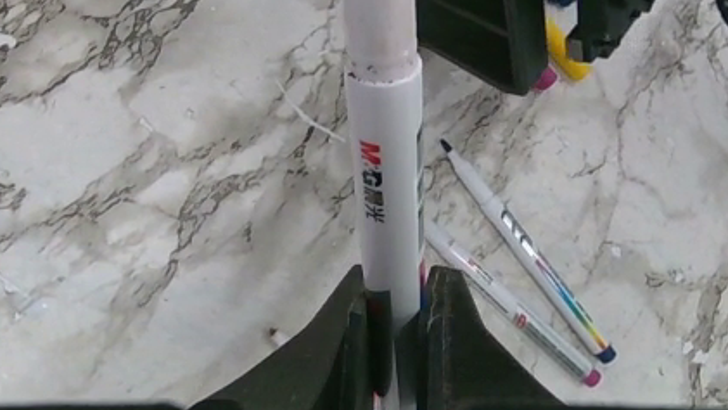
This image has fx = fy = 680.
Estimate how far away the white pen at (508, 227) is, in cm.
32.9
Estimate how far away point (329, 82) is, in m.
0.301
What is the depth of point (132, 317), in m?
0.244
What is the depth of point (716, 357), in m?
0.374
